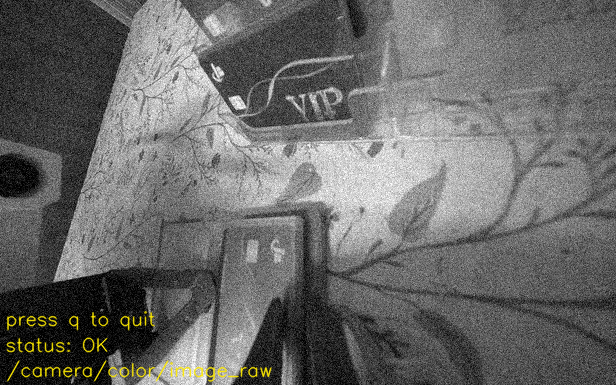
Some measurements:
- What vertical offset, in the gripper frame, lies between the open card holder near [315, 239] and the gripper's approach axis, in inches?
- 0.8 inches up
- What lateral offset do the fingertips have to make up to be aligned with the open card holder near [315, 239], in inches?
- 0.4 inches right
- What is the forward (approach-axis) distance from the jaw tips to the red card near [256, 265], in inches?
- 0.8 inches
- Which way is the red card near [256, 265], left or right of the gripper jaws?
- left
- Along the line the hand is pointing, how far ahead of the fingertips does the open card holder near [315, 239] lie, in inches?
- 0.8 inches
